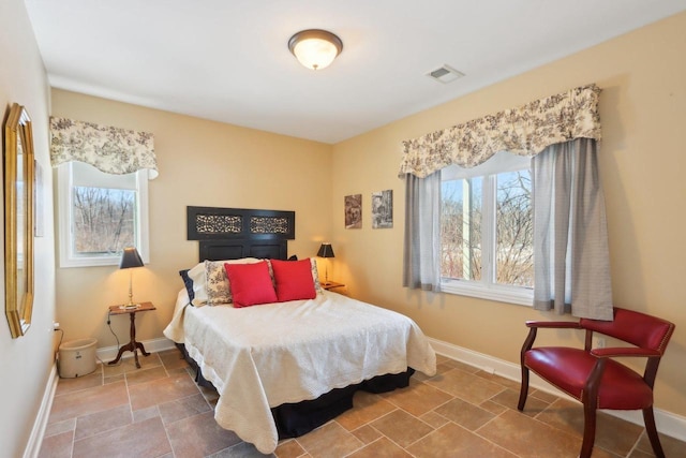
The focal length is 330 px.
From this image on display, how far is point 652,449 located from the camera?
1.90 meters

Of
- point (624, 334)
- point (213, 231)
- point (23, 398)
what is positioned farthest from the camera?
point (213, 231)

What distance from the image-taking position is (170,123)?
141 inches

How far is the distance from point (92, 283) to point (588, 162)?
4.32m

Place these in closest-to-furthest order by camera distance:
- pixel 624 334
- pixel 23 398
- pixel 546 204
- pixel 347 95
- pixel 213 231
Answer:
1. pixel 23 398
2. pixel 624 334
3. pixel 546 204
4. pixel 347 95
5. pixel 213 231

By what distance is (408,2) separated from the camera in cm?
193

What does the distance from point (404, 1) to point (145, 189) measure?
298 cm

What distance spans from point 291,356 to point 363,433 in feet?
2.20

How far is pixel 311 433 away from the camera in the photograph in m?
2.09

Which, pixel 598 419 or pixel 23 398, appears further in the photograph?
pixel 598 419

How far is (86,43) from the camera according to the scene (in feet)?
7.59

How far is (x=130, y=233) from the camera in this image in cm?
338

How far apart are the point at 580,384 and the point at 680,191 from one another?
1.35 m

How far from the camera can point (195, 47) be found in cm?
236

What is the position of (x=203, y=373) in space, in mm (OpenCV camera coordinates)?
(-1027, 1062, 2410)

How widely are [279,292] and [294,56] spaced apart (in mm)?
2129

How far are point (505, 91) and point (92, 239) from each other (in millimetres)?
4073

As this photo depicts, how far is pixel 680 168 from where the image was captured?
2.03 meters

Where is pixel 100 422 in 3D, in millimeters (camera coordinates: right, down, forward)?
(-1629, 1295, 2203)

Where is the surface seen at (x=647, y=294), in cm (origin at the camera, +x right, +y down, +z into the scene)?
(200, 43, 215)

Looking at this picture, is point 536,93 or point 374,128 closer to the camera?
point 536,93

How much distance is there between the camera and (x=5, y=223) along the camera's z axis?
1370 millimetres

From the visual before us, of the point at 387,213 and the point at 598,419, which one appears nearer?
the point at 598,419
